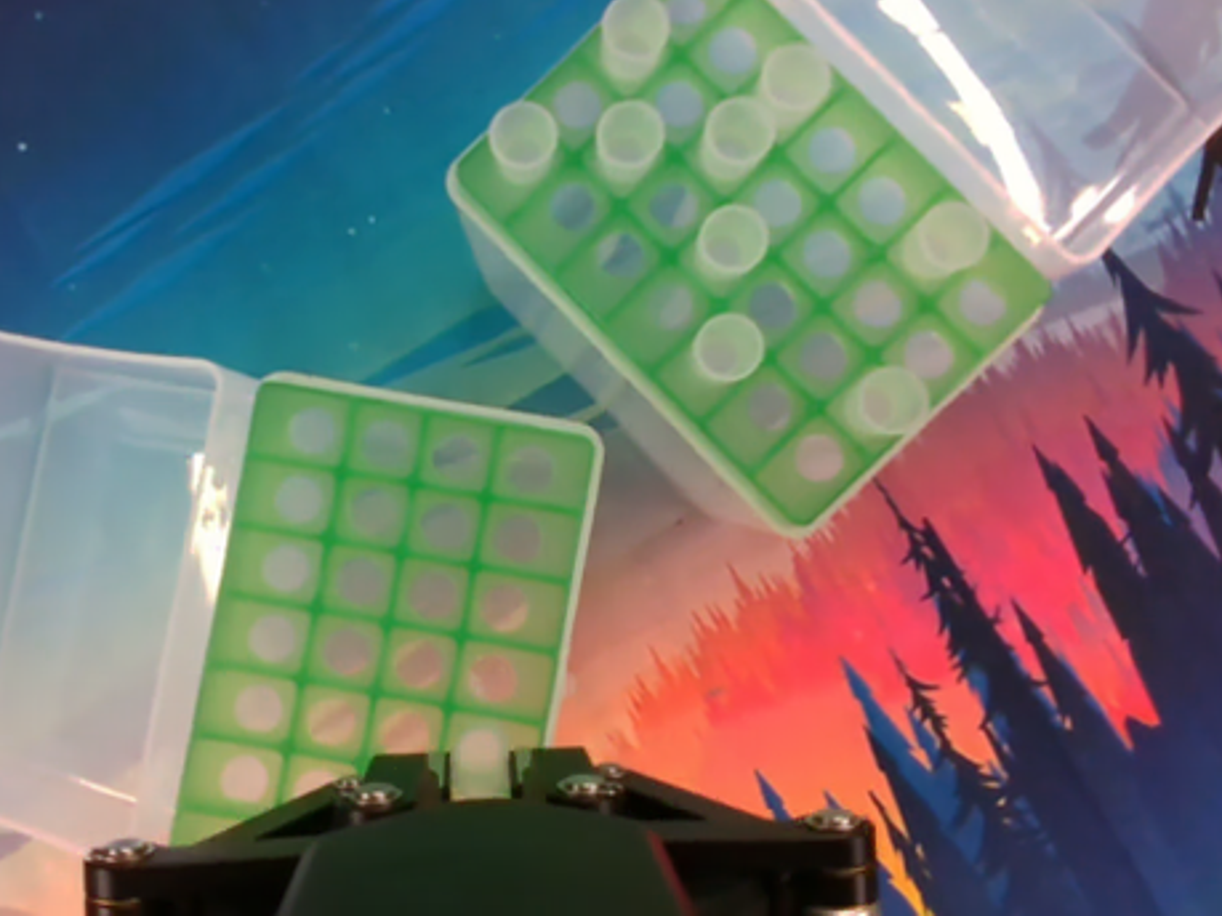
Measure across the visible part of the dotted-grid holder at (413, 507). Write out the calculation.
Real size ≈ 8.4 cm
Edges: (217, 604), (562, 667)
Size in pixels = √((562 − 217)² + (667 − 604)²) = 351 px
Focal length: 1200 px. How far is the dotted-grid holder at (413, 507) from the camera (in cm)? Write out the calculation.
Depth = focal length × real size ÷ size in pixels = 1200 × 8.4 ÷ 351 = 28.7 cm
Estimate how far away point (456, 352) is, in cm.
42.4
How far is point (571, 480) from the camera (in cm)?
28.9
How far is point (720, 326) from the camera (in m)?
0.277
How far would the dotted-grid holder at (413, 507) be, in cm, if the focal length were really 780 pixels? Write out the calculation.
Depth = focal length × real size ÷ size in pixels = 780 × 8.4 ÷ 351 = 18.7 cm
